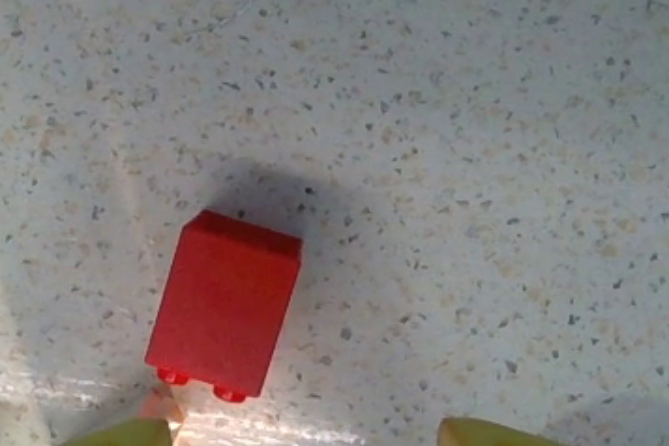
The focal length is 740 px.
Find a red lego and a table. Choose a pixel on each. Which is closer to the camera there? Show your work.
Red lego: pixel (225, 304), depth ~ 18.8 cm
Table: pixel (535, 8), depth ~ 21.0 cm
Compare the depths: 18.8 < 21.0
Answer: red lego
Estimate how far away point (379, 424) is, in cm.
22.2
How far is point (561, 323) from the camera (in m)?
0.218
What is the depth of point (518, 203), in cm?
21.5
